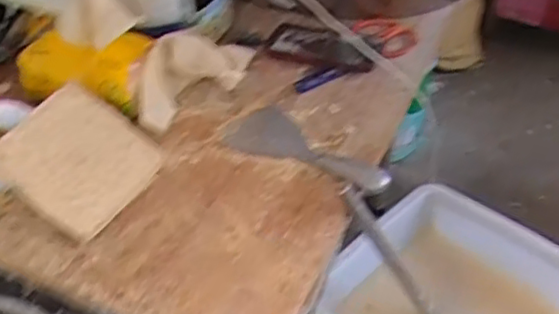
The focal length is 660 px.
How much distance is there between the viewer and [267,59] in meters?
0.922

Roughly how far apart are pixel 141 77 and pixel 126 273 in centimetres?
27.0

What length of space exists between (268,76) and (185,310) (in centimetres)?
39.2

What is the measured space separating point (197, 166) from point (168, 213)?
8.0 centimetres

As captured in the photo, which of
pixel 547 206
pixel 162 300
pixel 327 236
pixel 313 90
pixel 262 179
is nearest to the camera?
pixel 162 300

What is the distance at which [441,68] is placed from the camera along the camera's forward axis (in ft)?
5.910

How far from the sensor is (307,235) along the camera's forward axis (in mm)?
683

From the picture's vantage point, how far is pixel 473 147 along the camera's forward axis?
150.0 centimetres

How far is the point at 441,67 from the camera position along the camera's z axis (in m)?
1.808

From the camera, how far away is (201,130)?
82.0 centimetres

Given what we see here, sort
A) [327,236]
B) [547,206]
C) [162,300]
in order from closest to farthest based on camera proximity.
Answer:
1. [162,300]
2. [327,236]
3. [547,206]

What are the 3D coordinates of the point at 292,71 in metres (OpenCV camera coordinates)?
(0.018, -0.116, 0.904)

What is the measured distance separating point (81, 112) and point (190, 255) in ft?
0.739

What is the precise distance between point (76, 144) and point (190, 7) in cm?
30.6

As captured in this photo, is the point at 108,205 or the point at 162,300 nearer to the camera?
the point at 162,300

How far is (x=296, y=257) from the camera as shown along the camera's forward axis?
664 mm

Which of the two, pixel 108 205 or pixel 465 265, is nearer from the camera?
pixel 108 205

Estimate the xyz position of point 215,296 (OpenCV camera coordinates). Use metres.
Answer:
(-0.060, 0.131, 0.622)

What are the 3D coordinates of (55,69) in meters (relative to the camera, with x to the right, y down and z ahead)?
(-0.274, -0.107, 0.812)

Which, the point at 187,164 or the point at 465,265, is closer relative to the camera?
the point at 187,164

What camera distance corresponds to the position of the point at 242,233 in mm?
686

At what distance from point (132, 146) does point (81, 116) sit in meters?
0.067

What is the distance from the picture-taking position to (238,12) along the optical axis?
3.625ft
